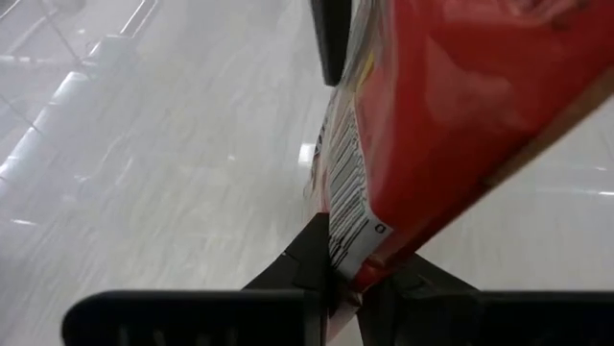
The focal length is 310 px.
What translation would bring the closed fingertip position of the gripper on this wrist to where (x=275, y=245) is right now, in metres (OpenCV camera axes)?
(-0.030, 0.022, 0.077)

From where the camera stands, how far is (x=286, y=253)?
0.074m

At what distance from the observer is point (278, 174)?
0.211 metres

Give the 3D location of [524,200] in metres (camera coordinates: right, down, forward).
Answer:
(0.137, 0.015, 0.196)

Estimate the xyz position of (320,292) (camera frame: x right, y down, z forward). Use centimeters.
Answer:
(0.2, 2.2, 5.9)

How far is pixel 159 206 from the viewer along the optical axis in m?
0.202

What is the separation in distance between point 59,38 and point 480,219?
0.392 m

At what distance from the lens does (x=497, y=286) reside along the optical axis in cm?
17.1

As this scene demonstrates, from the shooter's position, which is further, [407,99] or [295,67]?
[295,67]

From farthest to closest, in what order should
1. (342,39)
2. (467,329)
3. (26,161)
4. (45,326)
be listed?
(26,161)
(45,326)
(342,39)
(467,329)

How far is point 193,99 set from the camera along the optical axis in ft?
0.814

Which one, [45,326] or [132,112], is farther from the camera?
[132,112]

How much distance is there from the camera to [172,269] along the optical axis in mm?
181

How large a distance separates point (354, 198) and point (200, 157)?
17.7cm

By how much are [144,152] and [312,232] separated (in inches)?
7.27

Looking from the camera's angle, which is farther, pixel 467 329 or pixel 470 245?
pixel 470 245

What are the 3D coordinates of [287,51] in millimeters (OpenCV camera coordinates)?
(-20, -110, 274)

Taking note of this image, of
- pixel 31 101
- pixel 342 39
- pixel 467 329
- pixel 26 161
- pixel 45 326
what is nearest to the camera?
pixel 467 329

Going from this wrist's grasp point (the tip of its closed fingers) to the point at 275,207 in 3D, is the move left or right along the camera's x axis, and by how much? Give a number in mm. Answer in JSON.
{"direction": "left", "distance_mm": 32}

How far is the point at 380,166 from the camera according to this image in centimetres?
5.6

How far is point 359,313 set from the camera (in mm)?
85

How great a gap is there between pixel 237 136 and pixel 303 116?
52 mm

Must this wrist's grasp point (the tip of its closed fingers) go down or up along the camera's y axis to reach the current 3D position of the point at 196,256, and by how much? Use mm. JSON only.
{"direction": "down", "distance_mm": 28}

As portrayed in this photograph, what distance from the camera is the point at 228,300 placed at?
0.113 ft

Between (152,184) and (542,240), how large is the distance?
249mm

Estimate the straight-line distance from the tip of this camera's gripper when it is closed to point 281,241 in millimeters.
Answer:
85

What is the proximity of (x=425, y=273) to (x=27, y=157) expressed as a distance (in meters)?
0.282
